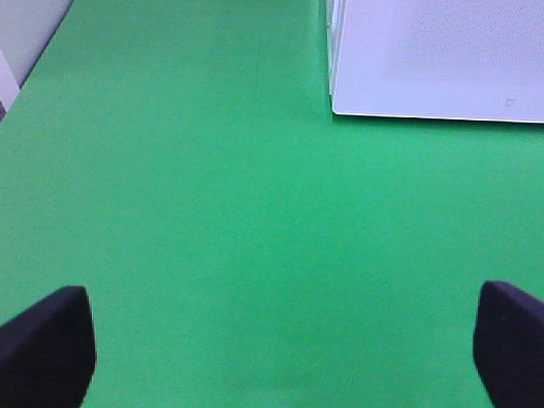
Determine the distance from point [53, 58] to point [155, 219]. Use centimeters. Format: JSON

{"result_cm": 29.5}

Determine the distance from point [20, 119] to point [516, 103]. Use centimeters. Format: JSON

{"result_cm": 51.5}

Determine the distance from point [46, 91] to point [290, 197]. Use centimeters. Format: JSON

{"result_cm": 31.2}

